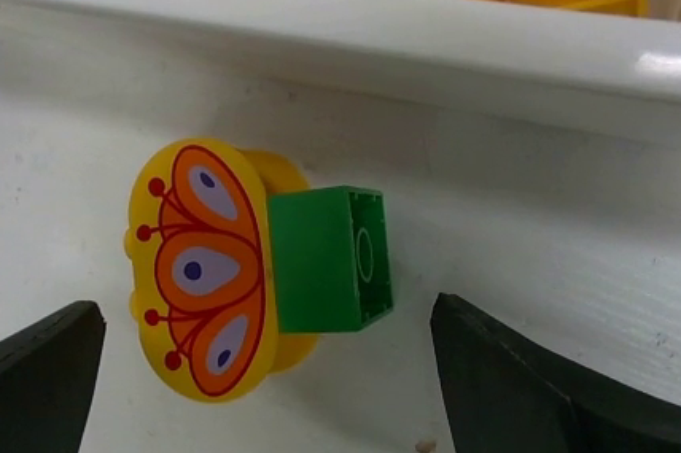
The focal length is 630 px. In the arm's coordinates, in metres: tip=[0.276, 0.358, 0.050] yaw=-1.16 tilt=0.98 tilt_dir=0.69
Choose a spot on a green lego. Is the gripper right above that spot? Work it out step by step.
Green lego: pixel (328, 234)
Spot straight below the gripper: (265, 312)
Gap right in the picture ≈ 0.018 m
Gap up in the picture ≈ 0.017 m
Picture right, in the arm's axes = (cos(yaw), sin(yaw)) = (cos(-1.16), sin(-1.16)) = (0.399, -0.917)
Picture up, in the arm's axes = (-sin(yaw), cos(yaw)) = (0.917, 0.399)
Move = gap right × picture right + gap up × picture up = 0.018 × (0.399, -0.917) + 0.017 × (0.917, 0.399) = (0.023, -0.010) m
Goal = tip + move = (0.276, 0.358) + (0.023, -0.010) = (0.299, 0.348) m
Distance to move = √(0.023² + (-0.010)²) = 0.025 m
Lined up (within 0.02 m)? 0.025 ≥ 0.02, so no
